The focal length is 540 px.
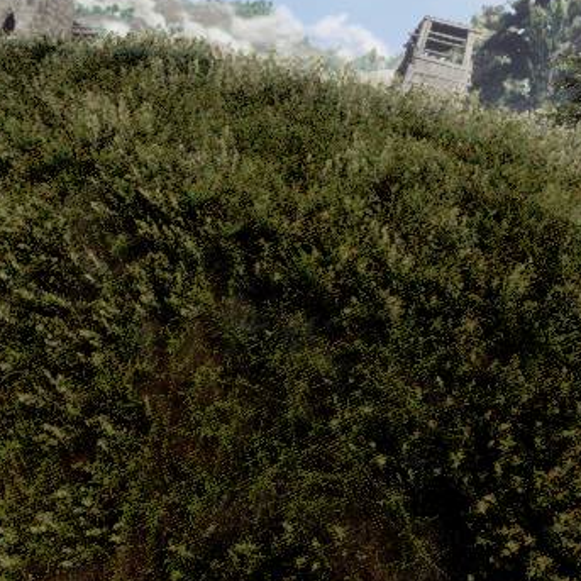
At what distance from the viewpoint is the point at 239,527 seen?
1902 millimetres

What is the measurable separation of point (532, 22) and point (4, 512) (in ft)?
113

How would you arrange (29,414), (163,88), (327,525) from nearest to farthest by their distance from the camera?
(327,525) → (29,414) → (163,88)

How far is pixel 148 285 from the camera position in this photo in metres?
2.31

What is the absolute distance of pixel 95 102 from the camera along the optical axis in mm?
2779

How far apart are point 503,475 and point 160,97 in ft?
7.98

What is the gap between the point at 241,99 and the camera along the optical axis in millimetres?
3239

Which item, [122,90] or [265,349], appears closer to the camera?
[265,349]

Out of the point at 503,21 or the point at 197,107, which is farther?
the point at 503,21

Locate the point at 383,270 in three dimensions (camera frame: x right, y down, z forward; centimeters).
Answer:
(36, -9, 227)

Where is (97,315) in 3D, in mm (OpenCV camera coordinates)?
(-846, 110, 2295)

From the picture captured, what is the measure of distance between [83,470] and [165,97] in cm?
194

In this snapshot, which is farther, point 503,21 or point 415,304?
point 503,21

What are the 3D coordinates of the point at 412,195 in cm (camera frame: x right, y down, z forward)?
(49, -40, 233)

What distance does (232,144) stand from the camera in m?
2.61

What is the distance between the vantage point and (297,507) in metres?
1.92

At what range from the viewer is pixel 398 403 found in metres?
1.96

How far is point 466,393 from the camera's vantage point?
205 centimetres

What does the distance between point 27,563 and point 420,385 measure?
4.93 feet

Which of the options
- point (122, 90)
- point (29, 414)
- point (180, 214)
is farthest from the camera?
point (122, 90)

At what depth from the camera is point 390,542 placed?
1860mm

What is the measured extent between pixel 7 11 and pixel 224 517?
34.3m

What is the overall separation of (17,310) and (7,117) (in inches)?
48.2
